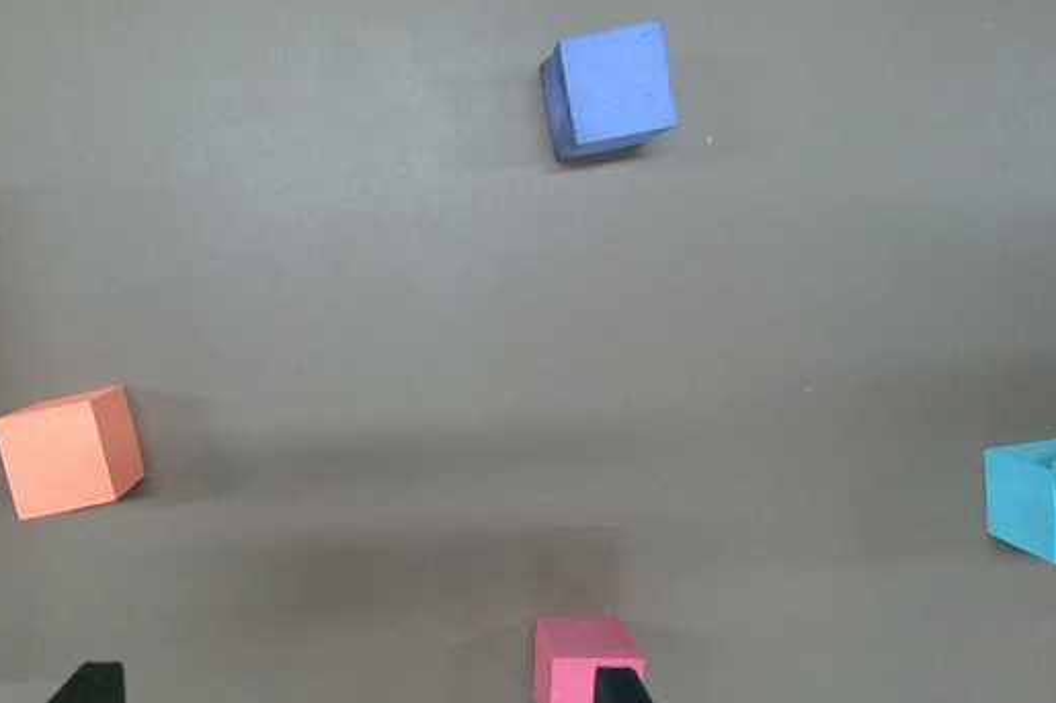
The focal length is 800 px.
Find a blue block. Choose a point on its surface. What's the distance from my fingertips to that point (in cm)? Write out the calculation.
Where the fingertips would meet: at (362, 684), depth ≈ 16.4 cm
Blue block: at (1024, 476), depth ≈ 51.3 cm
Ahead = object depth - fingertip depth = 51.3 - 16.4 = 34.9 cm
Right of the fingertips ≈ 40.9 cm
Down from the fingertips ≈ -0.2 cm
Straight-line distance = sqrt(ahead^2 + right^2 + down^2) = sqrt(34.9^2 + 40.9^2 + (-0.2)^2) = 53.8 cm
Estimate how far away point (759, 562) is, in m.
0.549
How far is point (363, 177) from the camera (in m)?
0.504
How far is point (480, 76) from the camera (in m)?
0.496
